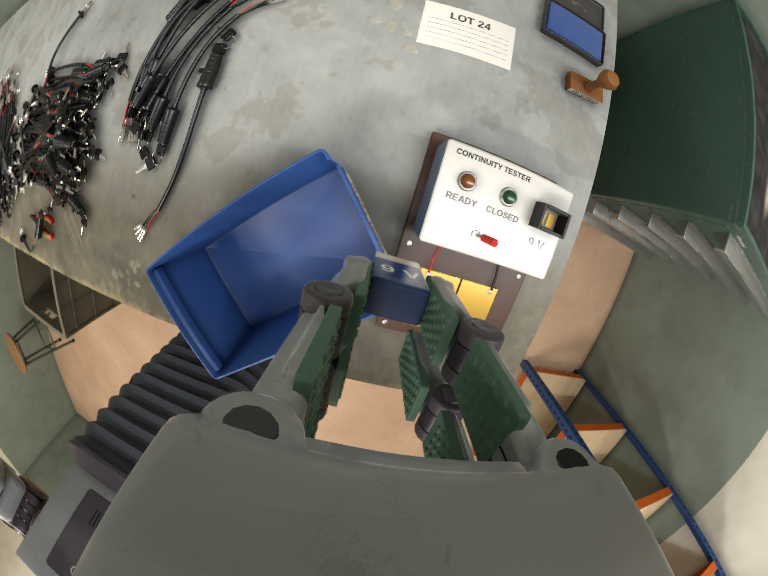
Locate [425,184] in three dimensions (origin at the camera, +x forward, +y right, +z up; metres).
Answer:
(0.327, 0.049, 0.122)

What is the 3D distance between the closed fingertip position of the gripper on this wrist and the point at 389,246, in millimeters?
248

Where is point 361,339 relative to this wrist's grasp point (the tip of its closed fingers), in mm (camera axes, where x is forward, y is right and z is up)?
(284, -34, -54)

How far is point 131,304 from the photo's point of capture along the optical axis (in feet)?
1.283

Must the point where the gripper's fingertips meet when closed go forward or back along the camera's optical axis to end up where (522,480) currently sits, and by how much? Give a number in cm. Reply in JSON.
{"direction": "back", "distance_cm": 9.4}

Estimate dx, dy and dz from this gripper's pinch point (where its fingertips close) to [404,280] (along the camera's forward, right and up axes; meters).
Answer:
(-0.003, 0.007, 0.022)

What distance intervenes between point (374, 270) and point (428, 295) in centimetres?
2.6

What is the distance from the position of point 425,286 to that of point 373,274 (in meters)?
0.023

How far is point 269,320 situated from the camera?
0.391 m

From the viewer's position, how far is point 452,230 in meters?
0.287

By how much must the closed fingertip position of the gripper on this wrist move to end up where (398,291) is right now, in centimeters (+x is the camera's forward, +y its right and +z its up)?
(-0.7, 0.5, 1.8)

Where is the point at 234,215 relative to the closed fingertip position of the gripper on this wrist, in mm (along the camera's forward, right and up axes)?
(149, -161, 97)

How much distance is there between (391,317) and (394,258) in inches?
1.66

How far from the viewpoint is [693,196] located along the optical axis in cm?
24.9

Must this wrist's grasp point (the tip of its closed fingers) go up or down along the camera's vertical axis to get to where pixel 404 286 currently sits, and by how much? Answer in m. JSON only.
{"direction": "up", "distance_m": 0.020}

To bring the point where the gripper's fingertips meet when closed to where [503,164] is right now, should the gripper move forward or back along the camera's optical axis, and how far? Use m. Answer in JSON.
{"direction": "forward", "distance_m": 0.135}

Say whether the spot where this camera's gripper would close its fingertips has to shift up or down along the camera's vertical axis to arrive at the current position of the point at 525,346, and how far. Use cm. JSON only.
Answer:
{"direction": "down", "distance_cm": 7.4}

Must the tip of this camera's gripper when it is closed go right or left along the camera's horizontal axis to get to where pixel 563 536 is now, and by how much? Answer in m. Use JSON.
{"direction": "right", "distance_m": 0.023}

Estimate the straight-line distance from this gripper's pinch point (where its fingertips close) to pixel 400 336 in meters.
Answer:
0.288

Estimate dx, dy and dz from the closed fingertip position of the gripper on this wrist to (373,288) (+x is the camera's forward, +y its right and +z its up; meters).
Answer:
(-0.008, -0.006, 0.019)
